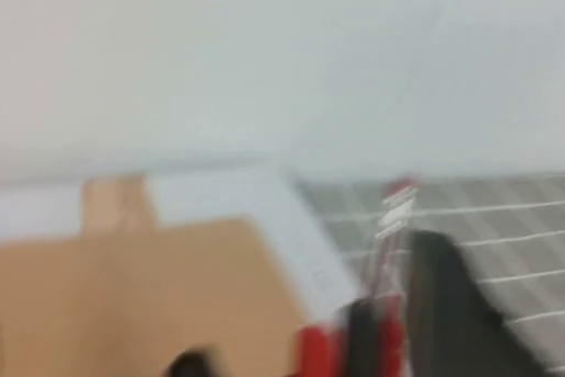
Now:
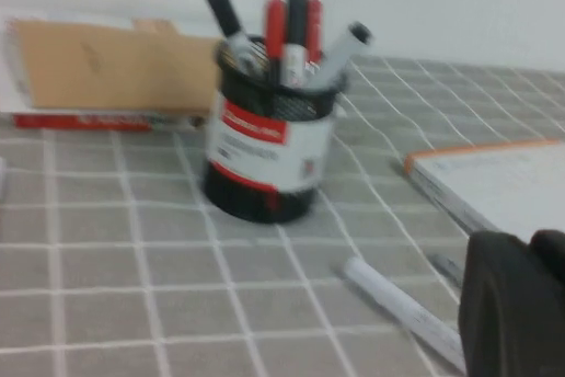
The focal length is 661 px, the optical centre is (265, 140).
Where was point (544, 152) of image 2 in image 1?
out of view
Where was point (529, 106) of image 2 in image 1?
out of view
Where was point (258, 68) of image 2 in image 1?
out of view
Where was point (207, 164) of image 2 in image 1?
out of view
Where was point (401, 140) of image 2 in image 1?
out of view
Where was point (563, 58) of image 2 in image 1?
out of view
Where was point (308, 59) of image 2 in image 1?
out of view
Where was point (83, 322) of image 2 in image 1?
out of view
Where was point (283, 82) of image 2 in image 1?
out of view
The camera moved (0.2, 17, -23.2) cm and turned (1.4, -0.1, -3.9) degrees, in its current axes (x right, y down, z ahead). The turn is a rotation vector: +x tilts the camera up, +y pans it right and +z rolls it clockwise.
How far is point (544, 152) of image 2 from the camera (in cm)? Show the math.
Same point in image 1: out of view, so can't triangulate
Depth by eye ≈ 59.7 cm
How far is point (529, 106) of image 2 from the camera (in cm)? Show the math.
Same point in image 1: out of view, so can't triangulate
Depth by eye ≈ 74.3 cm
